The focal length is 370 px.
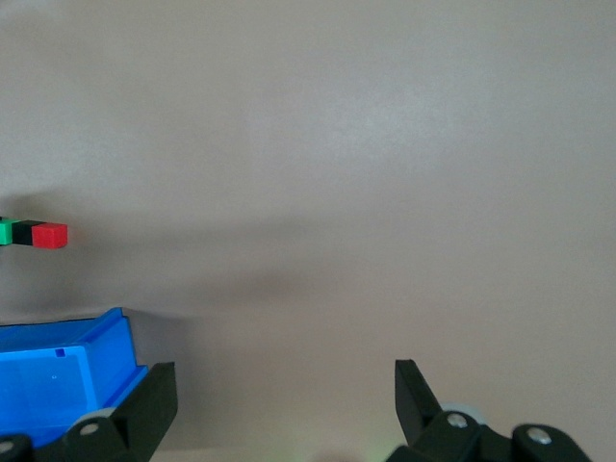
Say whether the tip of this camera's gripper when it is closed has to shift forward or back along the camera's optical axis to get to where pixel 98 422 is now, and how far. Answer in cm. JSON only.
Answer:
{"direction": "back", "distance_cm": 5.8}

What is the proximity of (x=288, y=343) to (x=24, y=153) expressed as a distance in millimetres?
549

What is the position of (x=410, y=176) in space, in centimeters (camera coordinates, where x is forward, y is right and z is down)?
(59.5, 16.0, -8.9)

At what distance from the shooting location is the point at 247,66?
0.574 meters

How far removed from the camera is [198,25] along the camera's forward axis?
0.565 meters

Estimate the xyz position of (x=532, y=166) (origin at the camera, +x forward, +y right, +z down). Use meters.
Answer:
(0.584, 0.351, -0.105)

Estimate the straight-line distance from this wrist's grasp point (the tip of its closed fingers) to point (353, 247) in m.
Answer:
0.467

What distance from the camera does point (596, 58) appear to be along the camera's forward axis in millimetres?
550

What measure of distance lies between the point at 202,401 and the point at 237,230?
1.100 ft

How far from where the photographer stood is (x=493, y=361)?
0.650 metres

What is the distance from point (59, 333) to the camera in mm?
593

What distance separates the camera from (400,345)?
2.136 ft

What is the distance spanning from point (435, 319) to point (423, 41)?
44.6 cm

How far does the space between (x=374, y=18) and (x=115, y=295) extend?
627 mm

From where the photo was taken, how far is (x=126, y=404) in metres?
0.118

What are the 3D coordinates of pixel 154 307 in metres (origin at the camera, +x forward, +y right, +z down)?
(0.658, -0.277, 0.133)

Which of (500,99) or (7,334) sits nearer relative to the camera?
(500,99)

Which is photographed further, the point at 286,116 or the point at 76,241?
the point at 76,241

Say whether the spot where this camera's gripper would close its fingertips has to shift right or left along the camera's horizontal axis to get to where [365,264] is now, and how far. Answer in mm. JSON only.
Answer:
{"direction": "right", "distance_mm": 103}

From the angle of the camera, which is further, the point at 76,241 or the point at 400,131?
the point at 76,241

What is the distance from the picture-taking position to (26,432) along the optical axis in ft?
2.194

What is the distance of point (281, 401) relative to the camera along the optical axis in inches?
26.88

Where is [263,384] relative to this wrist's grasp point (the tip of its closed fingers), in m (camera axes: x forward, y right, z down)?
(0.514, -0.075, 0.218)

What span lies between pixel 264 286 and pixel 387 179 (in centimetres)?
27.3

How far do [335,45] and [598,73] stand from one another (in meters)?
0.396
